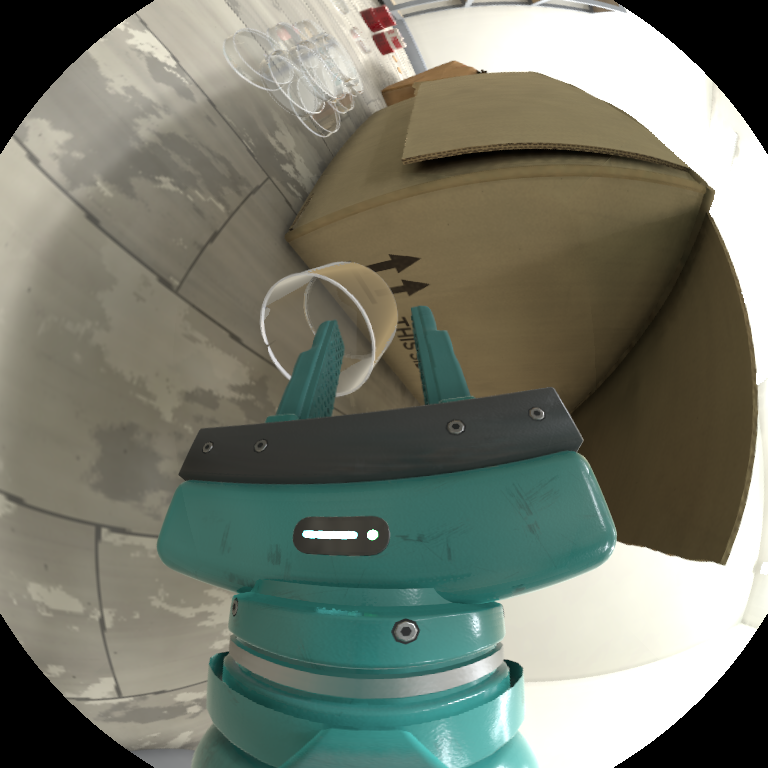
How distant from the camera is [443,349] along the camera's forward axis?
0.105 meters

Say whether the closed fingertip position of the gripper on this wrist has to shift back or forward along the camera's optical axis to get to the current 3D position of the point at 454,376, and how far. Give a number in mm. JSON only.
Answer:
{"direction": "back", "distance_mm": 57}

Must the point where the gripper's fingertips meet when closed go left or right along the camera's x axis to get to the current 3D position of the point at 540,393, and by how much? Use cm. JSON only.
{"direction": "right", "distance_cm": 4.5}

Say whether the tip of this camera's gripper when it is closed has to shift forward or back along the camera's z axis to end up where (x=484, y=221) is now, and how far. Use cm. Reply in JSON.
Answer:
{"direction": "forward", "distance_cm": 2.4}

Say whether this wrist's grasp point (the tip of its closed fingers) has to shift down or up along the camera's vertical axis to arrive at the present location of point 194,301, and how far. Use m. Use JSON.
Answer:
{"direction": "up", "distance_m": 0.024}

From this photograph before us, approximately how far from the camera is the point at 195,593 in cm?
11.9

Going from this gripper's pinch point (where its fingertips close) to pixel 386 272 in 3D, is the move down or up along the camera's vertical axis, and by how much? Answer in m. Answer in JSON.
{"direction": "up", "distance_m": 0.078}

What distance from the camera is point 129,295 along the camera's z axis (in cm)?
10.0

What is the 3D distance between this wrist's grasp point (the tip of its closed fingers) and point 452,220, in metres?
0.117

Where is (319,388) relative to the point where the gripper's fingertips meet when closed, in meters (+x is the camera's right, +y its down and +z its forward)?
(-0.021, 0.033, -0.045)

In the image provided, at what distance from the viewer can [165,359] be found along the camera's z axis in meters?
0.128

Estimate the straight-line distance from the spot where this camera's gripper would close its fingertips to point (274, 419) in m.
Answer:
0.083

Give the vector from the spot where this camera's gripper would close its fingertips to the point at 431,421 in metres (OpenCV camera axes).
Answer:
(0.016, 0.040, -0.086)

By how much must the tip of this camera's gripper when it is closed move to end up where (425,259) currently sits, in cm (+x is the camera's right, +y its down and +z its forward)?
(4.2, -8.1, 7.5)

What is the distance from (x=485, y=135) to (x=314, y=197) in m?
0.180

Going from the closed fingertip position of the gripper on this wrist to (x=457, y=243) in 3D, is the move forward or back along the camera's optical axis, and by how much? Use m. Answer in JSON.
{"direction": "forward", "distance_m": 0.050}

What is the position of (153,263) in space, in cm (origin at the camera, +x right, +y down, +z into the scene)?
(-14.2, -7.4, 11.1)

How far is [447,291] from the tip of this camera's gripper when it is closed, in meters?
0.144

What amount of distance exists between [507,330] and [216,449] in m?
0.313

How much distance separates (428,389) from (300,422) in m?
0.044
